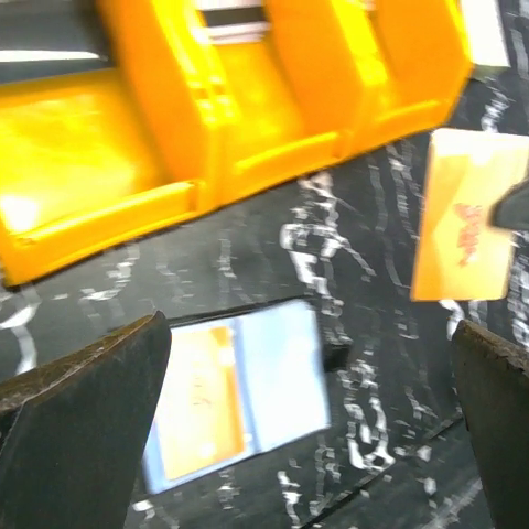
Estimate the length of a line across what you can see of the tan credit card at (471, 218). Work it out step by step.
Actual size: about 8.4 cm
Edges: (461, 298), (483, 132)
Size in pixels = sqrt((483 - 461)^2 + (298 - 132)^2) = 167 px
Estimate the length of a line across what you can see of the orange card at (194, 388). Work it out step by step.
Actual size: about 8.7 cm
Edges: (187, 331), (205, 467)
Size in pixels = sqrt((205 - 187)^2 + (467 - 331)^2) = 137 px
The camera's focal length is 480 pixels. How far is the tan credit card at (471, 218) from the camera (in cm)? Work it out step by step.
Depth = focal length * actual size / size in pixels = 480 * 8.4 / 167 = 24.1 cm
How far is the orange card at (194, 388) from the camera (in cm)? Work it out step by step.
Depth = focal length * actual size / size in pixels = 480 * 8.7 / 137 = 30.5 cm
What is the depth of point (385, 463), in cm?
39.9
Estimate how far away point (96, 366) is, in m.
0.101
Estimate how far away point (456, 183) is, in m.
0.232
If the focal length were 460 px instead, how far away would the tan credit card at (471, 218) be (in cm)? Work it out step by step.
Depth = focal length * actual size / size in pixels = 460 * 8.4 / 167 = 23.1 cm
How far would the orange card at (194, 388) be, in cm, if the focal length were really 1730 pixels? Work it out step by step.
Depth = focal length * actual size / size in pixels = 1730 * 8.7 / 137 = 109.9 cm
